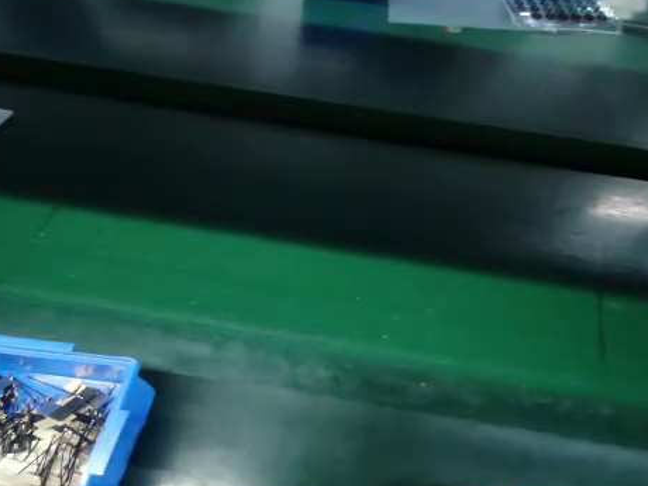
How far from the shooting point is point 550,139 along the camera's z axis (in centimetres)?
50.0

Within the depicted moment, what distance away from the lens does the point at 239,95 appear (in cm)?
48.4

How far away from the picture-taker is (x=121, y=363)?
0.699 ft

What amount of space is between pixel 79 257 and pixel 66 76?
0.871 feet

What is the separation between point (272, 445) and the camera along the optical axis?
24.0cm

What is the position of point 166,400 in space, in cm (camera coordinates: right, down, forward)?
(-10.1, 13.1, 26.0)

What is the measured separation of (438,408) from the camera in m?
0.267

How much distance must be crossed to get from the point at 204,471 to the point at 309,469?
2.47 inches

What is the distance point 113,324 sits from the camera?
298mm

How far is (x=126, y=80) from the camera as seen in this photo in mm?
489

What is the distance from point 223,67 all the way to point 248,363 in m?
0.623

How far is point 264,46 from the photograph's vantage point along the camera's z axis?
0.748 meters

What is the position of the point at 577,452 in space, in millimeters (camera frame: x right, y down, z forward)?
(161, 173, 253)

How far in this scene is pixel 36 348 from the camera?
217 millimetres

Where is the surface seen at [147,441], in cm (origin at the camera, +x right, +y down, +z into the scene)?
(-10.9, 15.8, 24.1)
